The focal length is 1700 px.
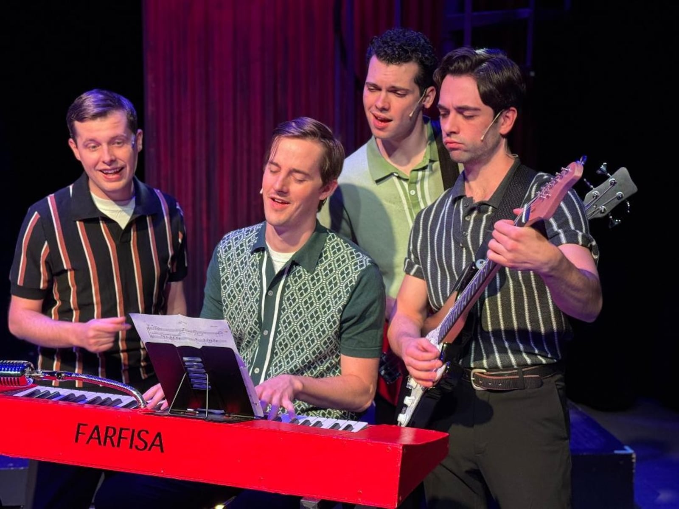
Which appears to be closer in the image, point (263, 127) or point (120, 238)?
point (120, 238)

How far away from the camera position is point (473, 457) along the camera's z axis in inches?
196

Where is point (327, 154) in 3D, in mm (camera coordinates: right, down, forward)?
(-41, -341, 5766)

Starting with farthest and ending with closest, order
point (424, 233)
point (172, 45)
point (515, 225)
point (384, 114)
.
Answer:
point (172, 45) → point (384, 114) → point (424, 233) → point (515, 225)

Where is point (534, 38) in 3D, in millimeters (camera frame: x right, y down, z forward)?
(1144, -1271, 9984)

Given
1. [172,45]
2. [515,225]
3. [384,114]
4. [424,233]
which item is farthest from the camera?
[172,45]

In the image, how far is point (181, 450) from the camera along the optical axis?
13.7ft

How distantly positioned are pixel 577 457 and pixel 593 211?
1.73 meters

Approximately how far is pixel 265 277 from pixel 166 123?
14.5ft

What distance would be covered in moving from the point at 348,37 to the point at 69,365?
3581 millimetres

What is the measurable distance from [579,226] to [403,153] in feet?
6.67

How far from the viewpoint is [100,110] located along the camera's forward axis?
6207 millimetres

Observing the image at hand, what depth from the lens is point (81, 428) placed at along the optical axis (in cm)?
437

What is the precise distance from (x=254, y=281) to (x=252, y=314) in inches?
4.7

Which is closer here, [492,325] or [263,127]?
[492,325]

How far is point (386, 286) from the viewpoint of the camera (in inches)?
264

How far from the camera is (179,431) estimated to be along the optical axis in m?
4.19

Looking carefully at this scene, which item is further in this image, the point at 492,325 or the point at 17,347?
the point at 17,347

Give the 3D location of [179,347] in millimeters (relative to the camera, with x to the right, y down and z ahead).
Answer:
(-396, 231, 4207)

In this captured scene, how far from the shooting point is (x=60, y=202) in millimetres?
6305

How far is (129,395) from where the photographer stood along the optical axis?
16.8 ft

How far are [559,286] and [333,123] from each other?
18.3 ft

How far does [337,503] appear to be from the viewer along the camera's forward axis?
216 inches
